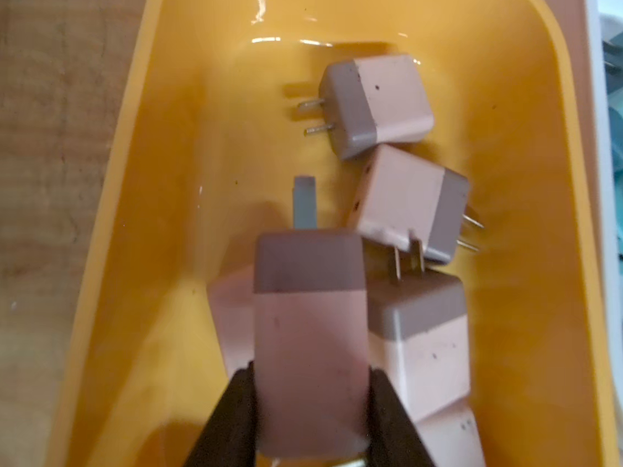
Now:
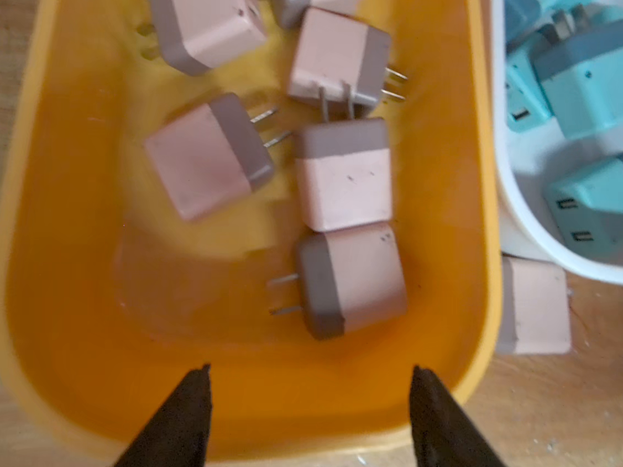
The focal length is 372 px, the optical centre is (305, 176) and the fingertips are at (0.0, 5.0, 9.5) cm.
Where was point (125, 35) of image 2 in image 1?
[186, 173]
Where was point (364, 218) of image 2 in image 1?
[444, 401]
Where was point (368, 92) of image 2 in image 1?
[443, 249]
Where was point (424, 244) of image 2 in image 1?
[509, 430]
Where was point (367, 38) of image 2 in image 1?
[443, 185]
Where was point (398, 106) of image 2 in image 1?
[473, 254]
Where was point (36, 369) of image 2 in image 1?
out of view
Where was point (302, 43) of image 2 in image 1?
[370, 189]
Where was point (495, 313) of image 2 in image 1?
out of view
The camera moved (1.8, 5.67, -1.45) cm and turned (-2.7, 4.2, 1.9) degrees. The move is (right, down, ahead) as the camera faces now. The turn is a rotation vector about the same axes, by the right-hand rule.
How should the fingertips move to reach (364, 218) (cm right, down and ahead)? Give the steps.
In image 1: (444, 401)
Lens distortion: small
Corrected for the turn = (444, 401) rotated by (2.7, -4.2, -1.9) degrees = (417, 369)
Shift in y = 369 - 218 = 151 px
Pixels from centre = 369 - 176 = 193 px
Depth = (focal length × move down - pixels from centre × move ahead) / shift = (372 × 5.67 - 193 × (-1.45)) / 151 = (2109.24 - (-279.85)) / 151 = 2389.09 / 151 = 15.8 cm
Right of the camera = (x - centre x) × depth / focal length = (364 - 305) × 15.8 / 372 = 2.5 cm
Down from the camera = (y - centre y) × depth / focal length = (218 - 176) × 15.8 / 372 = 1.8 cm
From the fingertips = (right, down, depth) - fingertips = (2.5, 1.8, 15.8) - (0.0, 5.0, 9.5) = (2.5, -3.2, 6.3) cm
Between the fingers? no
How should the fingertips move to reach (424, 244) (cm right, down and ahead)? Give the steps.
In image 1: (509, 430)
Lens distortion: small
Corrected for the turn = (509, 430) rotated by (2.7, -4.2, -1.9) degrees = (477, 391)
Shift in y = 391 - 244 = 147 px
Pixels from centre = 391 - 176 = 215 px
Depth = (focal length × move down - pixels from centre × move ahead) / shift = (372 × 5.67 - 215 × (-1.45)) / 147 = (2109.24 - (-311.75)) / 147 = 2420.99 / 147 = 16.5 cm
Right of the camera ≈ 5.3 cm
Down from the camera ≈ 2.8 cm
From the fingertips = (right, down, depth) - fingertips = (5.3, 2.8, 16.5) - (0.0, 5.0, 9.5) = (5.3, -2.2, 7.0) cm
Between the fingers? no
